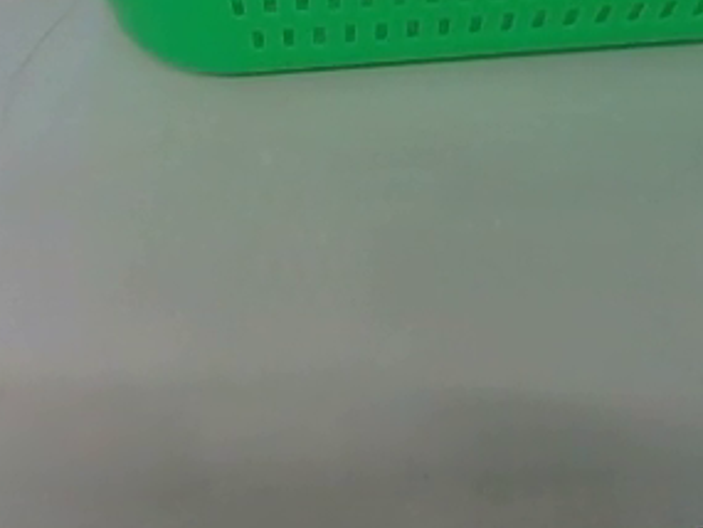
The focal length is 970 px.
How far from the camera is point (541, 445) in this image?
0.613 feet

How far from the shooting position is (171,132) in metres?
0.238

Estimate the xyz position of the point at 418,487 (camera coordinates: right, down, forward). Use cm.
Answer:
(1.1, 4.0, 18.1)

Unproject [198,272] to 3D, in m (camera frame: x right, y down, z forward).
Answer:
(-0.034, 0.002, 0.211)

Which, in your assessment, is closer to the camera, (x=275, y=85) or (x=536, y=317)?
(x=536, y=317)

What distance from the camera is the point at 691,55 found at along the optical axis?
0.254 meters

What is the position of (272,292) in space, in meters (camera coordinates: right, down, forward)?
(-0.017, 0.006, 0.208)

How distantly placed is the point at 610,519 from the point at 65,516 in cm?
9.7

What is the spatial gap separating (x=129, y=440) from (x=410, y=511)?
54 mm

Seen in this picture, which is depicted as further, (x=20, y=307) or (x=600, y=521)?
(x=20, y=307)

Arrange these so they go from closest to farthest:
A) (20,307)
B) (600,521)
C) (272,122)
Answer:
(600,521), (20,307), (272,122)

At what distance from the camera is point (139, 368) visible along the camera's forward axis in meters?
0.195

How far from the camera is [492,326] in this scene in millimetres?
203

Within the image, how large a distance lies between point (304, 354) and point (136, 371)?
0.112ft

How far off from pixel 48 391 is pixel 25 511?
0.085ft

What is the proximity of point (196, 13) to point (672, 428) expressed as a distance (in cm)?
13.5

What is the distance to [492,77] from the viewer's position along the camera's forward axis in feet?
0.819

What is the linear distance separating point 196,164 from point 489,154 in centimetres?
6.9

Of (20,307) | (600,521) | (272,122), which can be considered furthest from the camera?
(272,122)

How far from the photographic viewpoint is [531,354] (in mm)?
199

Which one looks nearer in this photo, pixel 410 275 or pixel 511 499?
pixel 511 499

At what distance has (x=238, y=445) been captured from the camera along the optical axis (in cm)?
18.5

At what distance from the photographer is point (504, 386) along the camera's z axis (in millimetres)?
194
